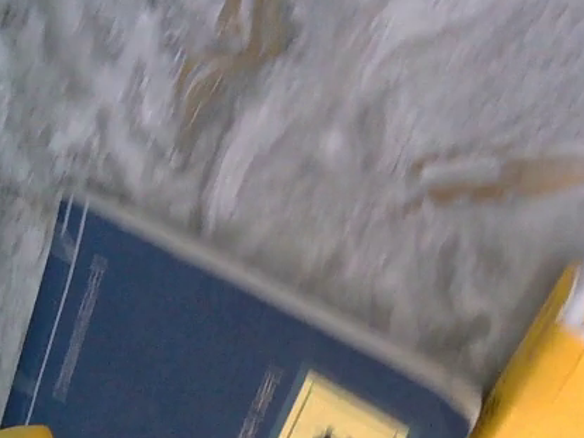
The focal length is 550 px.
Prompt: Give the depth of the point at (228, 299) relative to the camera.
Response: 0.149 meters

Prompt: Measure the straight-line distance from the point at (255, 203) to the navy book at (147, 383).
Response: 0.062 meters

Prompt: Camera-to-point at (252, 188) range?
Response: 0.154 meters

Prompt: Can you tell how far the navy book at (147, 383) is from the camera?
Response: 0.161 meters

